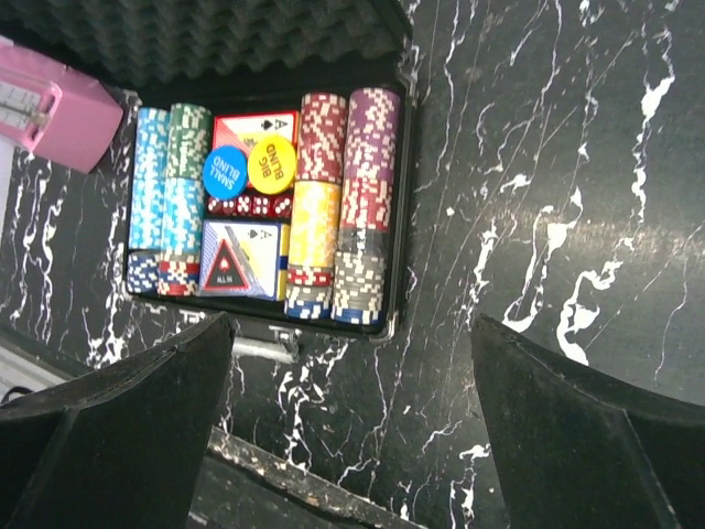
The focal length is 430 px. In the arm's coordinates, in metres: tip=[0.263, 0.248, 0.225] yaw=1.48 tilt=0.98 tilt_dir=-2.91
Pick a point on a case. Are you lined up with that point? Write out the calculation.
Case: at (226, 55)
Going straight down, the gripper lands at: (462, 304)
Error right in the image ≈ -0.174 m
Error up in the image ≈ 0.201 m
Image right, in the arm's axes = (cos(yaw), sin(yaw)) = (cos(1.48), sin(1.48)) = (0.091, 0.996)
Image up, in the arm's axes = (-sin(yaw), cos(yaw)) = (-0.996, 0.091)
Move = error right × image right + error up × image up = -0.174 × (0.091, 0.996) + 0.201 × (-0.996, 0.091) = (-0.216, -0.155) m
New position = tip + move = (0.263, 0.248) + (-0.216, -0.155) = (0.047, 0.093) m
Length of the move = √((-0.216)² + (-0.155)²) = 0.266 m
Lined up (within 0.02 m)? 0.266 ≥ 0.02, so no
